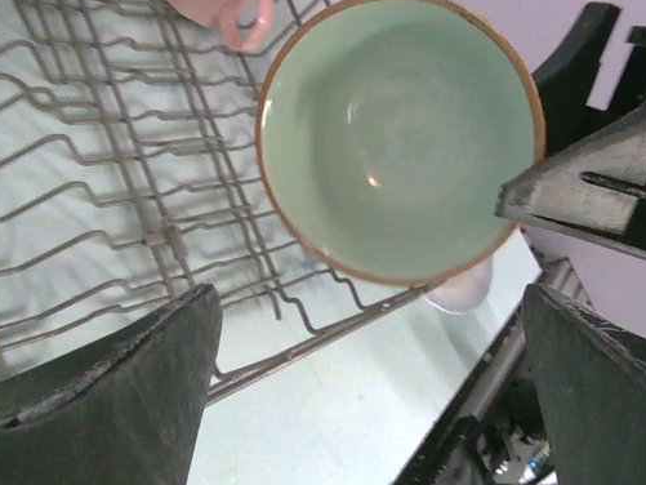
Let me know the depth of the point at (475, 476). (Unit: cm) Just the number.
50.4
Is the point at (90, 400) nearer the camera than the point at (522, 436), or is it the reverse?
point at (90, 400)
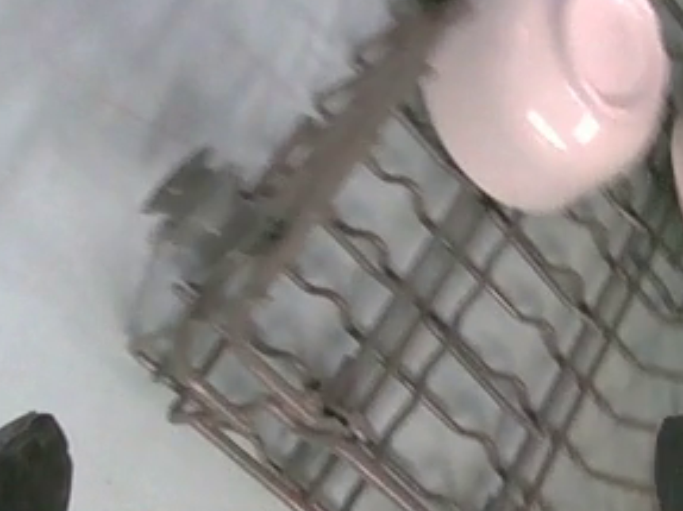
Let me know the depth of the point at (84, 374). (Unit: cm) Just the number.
32.3
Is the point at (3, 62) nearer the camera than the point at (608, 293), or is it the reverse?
point at (3, 62)
